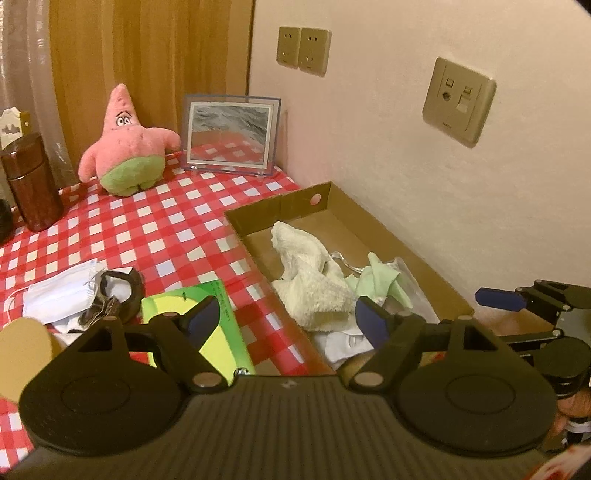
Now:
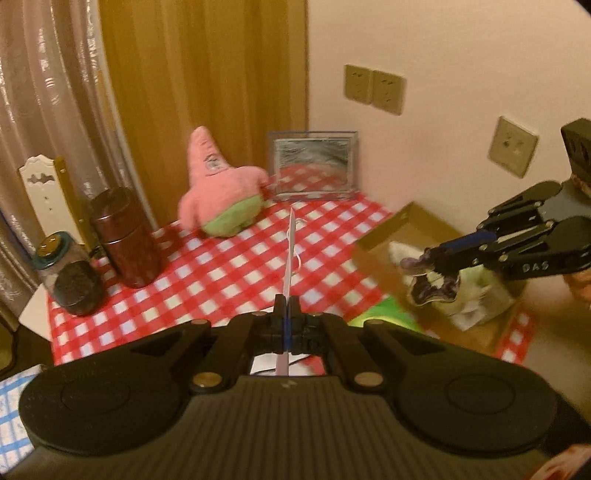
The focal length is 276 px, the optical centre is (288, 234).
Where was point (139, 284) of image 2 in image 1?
[36, 228]
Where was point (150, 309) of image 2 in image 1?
[34, 251]
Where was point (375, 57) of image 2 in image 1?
[306, 15]
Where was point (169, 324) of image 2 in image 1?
[40, 268]
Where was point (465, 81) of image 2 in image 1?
[394, 21]
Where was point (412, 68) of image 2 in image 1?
[338, 19]
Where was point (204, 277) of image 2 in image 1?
[84, 230]
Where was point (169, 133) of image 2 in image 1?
[93, 90]
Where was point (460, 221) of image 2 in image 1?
[386, 211]
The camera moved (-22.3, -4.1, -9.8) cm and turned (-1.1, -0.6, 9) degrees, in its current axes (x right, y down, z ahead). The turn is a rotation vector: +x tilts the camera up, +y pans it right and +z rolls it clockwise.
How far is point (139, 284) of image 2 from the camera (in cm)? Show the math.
In image 1: (36, 228)
Lens distortion: too large to triangulate
Depth by eye ≈ 50.7 cm
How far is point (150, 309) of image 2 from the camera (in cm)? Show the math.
In image 1: (34, 251)
Lens distortion: too large to triangulate
Depth by eye ≈ 47.4 cm
